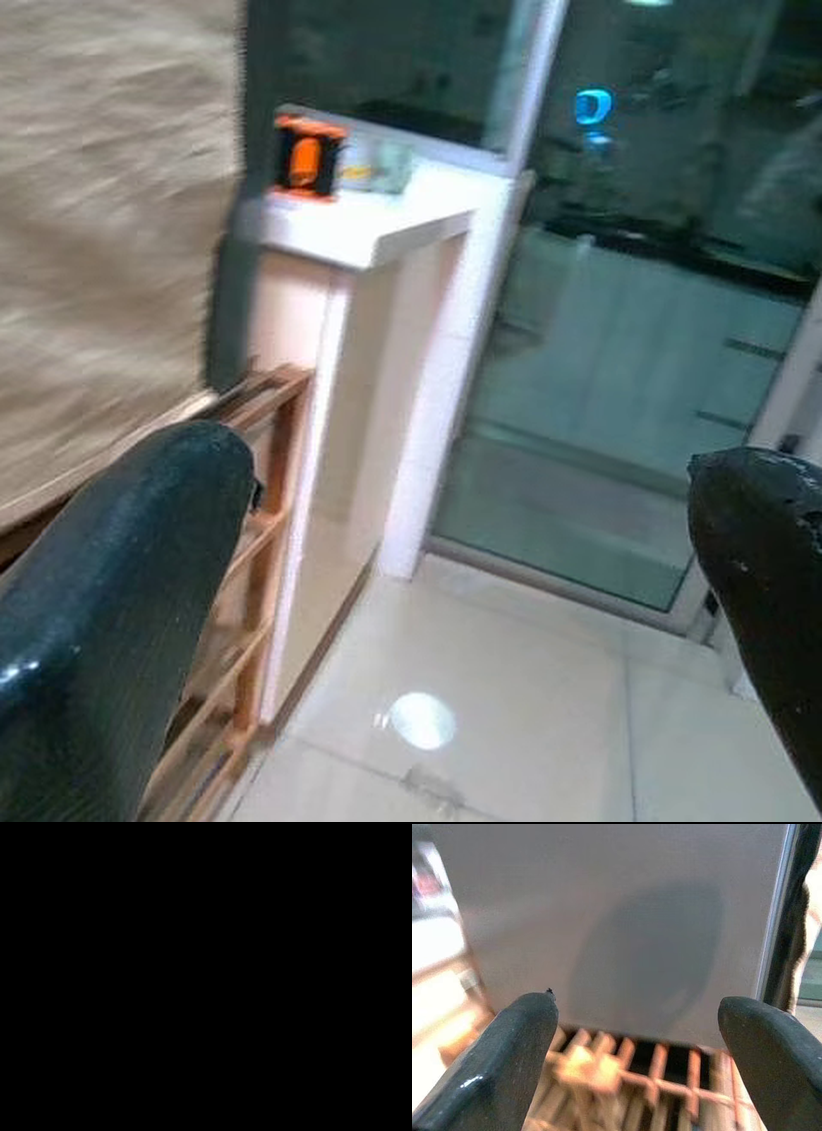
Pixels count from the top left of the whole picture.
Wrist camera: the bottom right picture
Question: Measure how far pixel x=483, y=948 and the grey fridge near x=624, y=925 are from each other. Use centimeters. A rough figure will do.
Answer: 21cm

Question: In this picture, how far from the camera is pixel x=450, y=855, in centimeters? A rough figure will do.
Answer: 31cm

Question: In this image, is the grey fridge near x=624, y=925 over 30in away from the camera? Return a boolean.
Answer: false

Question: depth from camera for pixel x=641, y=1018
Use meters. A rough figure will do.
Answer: 0.35m

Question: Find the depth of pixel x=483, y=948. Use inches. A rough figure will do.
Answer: 14in

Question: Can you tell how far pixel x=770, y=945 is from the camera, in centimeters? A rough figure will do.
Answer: 26cm

